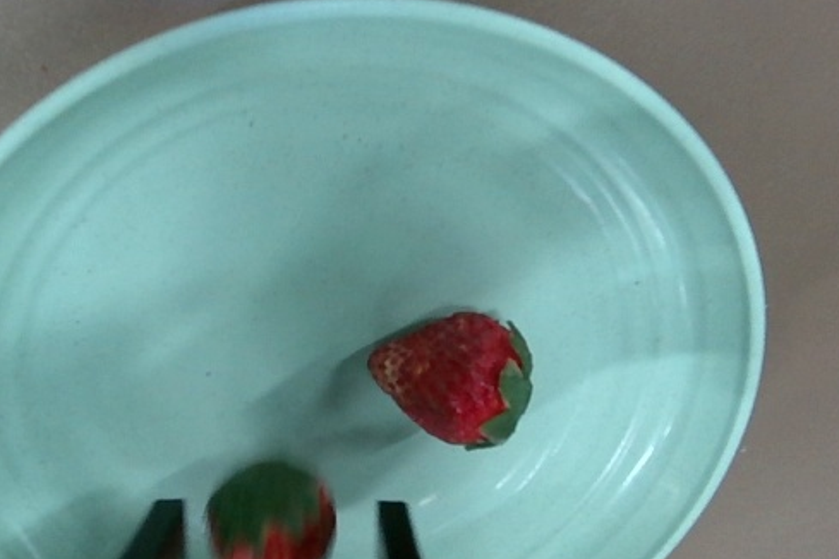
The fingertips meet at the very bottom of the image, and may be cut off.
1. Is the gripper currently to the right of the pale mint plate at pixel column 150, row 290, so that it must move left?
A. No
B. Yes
B
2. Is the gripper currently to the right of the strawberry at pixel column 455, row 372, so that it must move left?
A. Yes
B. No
B
